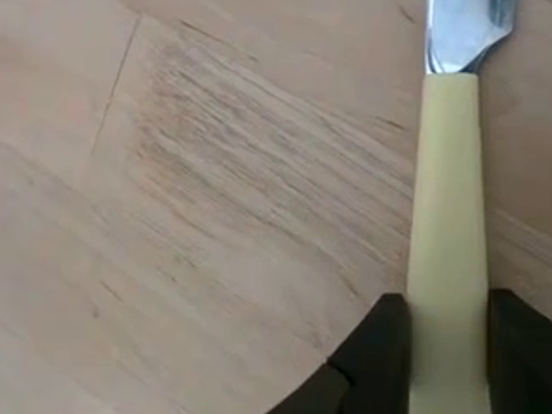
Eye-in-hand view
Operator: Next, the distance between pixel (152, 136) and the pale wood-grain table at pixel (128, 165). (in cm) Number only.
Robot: 0.9
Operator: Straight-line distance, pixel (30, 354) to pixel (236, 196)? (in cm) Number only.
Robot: 7.3
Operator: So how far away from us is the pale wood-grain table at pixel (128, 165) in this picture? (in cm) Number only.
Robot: 12.8
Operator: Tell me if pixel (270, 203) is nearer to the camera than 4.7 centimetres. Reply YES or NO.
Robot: NO.
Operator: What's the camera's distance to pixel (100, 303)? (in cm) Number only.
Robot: 13.8
